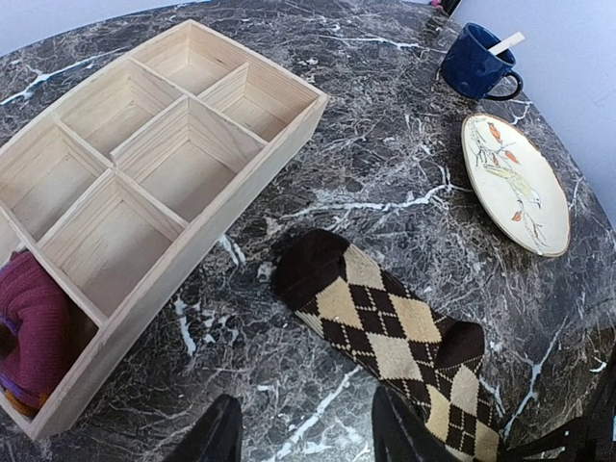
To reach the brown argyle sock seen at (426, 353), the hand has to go right.
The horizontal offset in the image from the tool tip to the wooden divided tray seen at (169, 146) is 104 mm to the left.
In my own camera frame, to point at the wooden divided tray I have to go up.
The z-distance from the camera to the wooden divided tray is 240 mm.
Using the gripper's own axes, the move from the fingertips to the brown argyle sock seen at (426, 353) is 97 mm to the right, 97 mm down and 114 mm forward.
